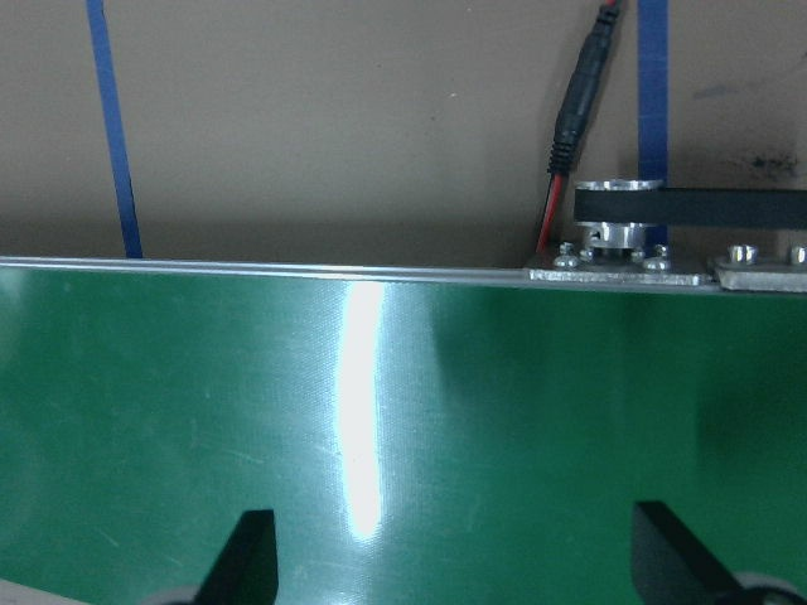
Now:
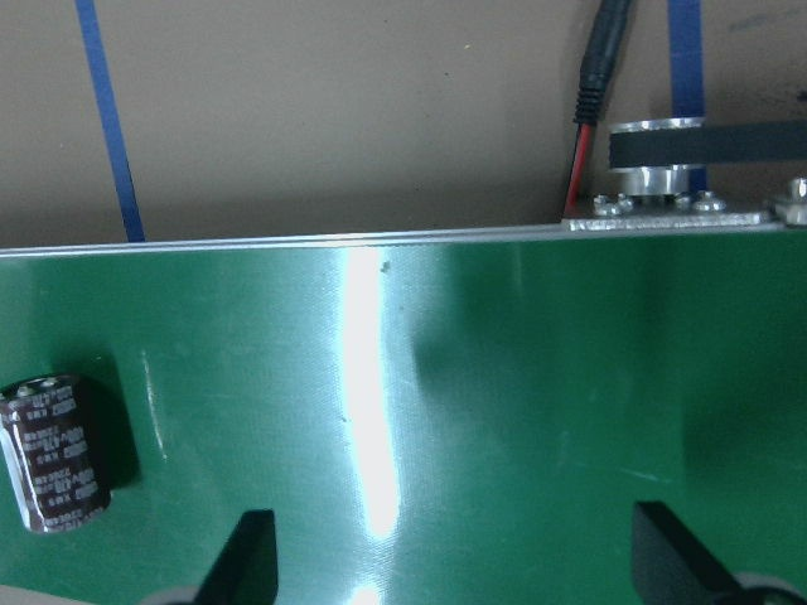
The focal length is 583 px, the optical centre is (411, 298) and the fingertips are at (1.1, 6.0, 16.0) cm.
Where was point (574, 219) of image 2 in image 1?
[534, 269]
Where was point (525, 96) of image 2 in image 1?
[504, 144]
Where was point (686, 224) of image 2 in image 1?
[633, 281]
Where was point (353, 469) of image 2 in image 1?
[340, 475]
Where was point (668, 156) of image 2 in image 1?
[626, 215]
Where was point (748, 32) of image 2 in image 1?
[710, 100]
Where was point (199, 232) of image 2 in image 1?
[198, 250]
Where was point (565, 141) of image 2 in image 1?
[539, 188]
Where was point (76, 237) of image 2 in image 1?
[74, 247]
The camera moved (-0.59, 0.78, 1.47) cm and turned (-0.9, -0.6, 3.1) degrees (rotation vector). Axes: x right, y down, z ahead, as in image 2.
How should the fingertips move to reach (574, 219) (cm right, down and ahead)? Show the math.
In image 1: (534, 269)
Lens distortion: small
Corrected for the turn = (534, 269) rotated by (0.9, 0.6, -3.1) degrees = (539, 253)
Parallax in x = 539 − 574 = -35 px
Pixels from centre = 539 − 411 = 128 px
Depth = (focal length × move right − pixels from centre × move ahead) / parallax = (583 × (-0.59) − 128 × 1.47) / (-35) = (-343.97 − 188.16) / (-35) = -532.13 / (-35) = 15.2 cm
Right of the camera = (x − centre x) × depth / focal length = (574 − 411) × 15.2 / 583 = 4.2 cm
Down from the camera = (y − centre y) × depth / focal length = (219 − 298) × 15.2 / 583 = -2.1 cm
From the fingertips = (right, down, depth) − fingertips = (4.2, -2.1, 15.2) − (1.1, 6.0, 16.0) = (3.1, -8.1, -0.8) cm
Between the fingers? no
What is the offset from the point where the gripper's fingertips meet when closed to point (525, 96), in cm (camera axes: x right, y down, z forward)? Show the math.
In image 1: (504, 144)
Lens distortion: small
Corrected for the turn = (504, 144) rotated by (0.9, 0.6, -3.1) degrees = (502, 129)
Parallax in y = 129 − 96 = 33 px
Pixels from centre = 129 − 298 = -169 px
Depth = (focal length × move down − pixels from centre × move ahead) / parallax = (583 × 0.78 − (-169) × 1.47) / 33 = (454.74 − (-248.43)) / 33 = 703.17 / 33 = 21.3 cm
Right of the camera = (x − centre x) × depth / focal length = (525 − 411) × 21.3 / 583 = 4.2 cm
Down from the camera = (y − centre y) × depth / focal length = (96 − 298) × 21.3 / 583 = -7.4 cm
From the fingertips = (right, down, depth) − fingertips = (4.2, -7.4, 21.3) − (1.1, 6.0, 16.0) = (3.1, -13.4, 5.3) cm
Between the fingers? no
